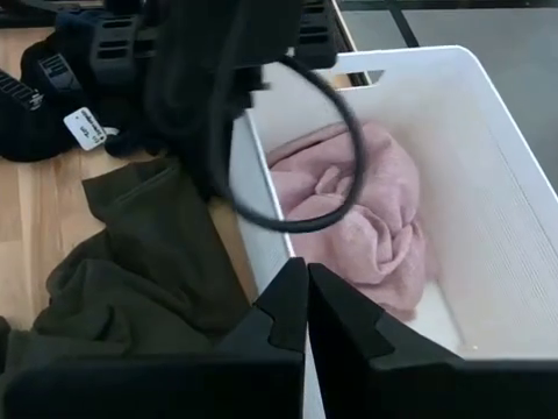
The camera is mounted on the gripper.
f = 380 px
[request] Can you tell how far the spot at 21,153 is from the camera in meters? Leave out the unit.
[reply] 0.484
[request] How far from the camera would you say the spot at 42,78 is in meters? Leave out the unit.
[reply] 0.482
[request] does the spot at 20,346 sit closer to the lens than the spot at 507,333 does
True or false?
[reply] True.
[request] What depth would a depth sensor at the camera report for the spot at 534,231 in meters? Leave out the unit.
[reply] 0.415
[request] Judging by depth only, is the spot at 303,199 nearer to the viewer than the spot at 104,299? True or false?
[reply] False.
